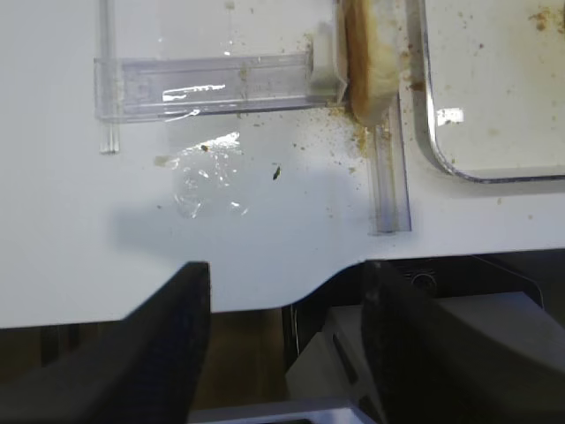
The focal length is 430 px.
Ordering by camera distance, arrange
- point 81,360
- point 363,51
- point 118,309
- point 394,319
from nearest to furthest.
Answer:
point 81,360, point 394,319, point 363,51, point 118,309

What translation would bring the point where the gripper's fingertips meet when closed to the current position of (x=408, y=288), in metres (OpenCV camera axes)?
(0.027, -0.006, -0.023)

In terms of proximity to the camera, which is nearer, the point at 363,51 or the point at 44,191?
the point at 363,51

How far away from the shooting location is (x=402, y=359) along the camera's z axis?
0.09 metres

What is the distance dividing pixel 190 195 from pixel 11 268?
11.6 cm

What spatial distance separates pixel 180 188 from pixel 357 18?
0.14 m

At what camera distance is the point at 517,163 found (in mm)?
269

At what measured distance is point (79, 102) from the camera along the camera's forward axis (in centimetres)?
27.3

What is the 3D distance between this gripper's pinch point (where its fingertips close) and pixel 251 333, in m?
0.93

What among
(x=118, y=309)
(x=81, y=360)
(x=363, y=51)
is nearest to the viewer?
(x=81, y=360)

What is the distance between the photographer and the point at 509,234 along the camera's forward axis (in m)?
0.27

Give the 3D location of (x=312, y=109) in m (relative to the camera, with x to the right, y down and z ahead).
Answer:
(0.018, -0.052, 0.273)

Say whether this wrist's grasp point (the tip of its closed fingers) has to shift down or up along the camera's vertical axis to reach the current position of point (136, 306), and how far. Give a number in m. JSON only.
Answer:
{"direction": "down", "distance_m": 0.041}

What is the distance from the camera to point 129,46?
0.905 ft

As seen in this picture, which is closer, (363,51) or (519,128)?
(363,51)

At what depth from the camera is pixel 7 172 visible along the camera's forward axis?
10.59 inches

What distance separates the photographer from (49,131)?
27.1cm

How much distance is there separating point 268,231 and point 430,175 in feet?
0.35

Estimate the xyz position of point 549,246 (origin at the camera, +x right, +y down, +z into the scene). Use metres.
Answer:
(0.163, 0.034, 0.267)

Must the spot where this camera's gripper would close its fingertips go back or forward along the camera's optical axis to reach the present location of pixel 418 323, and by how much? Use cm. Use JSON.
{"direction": "back", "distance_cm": 3.8}

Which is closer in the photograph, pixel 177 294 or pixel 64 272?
pixel 177 294

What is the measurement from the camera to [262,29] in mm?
277

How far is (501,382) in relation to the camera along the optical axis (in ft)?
0.20

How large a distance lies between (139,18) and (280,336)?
85.5 centimetres

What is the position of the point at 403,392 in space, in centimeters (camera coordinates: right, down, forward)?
(2.4, 4.0, 8.7)

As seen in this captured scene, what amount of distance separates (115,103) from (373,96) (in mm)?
164

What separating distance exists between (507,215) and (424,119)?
0.08 meters
